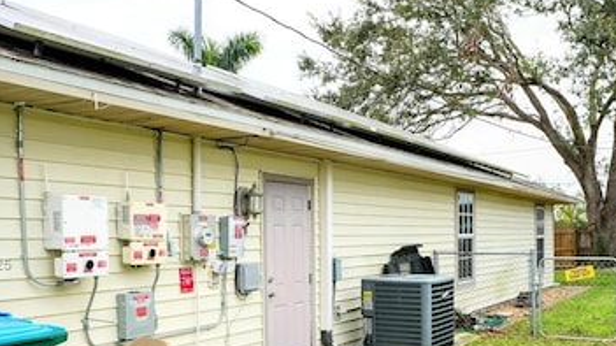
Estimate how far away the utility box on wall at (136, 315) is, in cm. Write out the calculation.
Opposite edges: (135, 290), (135, 338)
Real size: about 36.4 cm
Size in the image = 338 - 290 = 48 px
Focal length: about 620 px
Distance from the camera = focal length * real size / size in the image = 620 * 36.4 / 48 = 470.2 cm
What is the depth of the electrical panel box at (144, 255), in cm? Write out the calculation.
Opposite edges: (121, 255), (167, 252)
Real size: about 34.7 cm
Size in the image = sqrt((167 - 121)^2 + (255 - 252)^2) = 46 px
Distance from the camera = focal length * real size / size in the image = 620 * 34.7 / 46 = 467.7 cm
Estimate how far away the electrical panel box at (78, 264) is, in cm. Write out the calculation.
Opposite edges: (53, 266), (109, 264)
Real size: about 37.2 cm
Size in the image = sqrt((109 - 53)^2 + (266 - 264)^2) = 56 px
Distance from the camera = focal length * real size / size in the image = 620 * 37.2 / 56 = 411.9 cm
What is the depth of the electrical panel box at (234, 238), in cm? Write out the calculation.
Opposite edges: (233, 216), (229, 260)
Real size: about 39.6 cm
Size in the image = sqrt((233 - 229)^2 + (260 - 216)^2) = 44 px
Distance from the camera = focal length * real size / size in the image = 620 * 39.6 / 44 = 558.0 cm
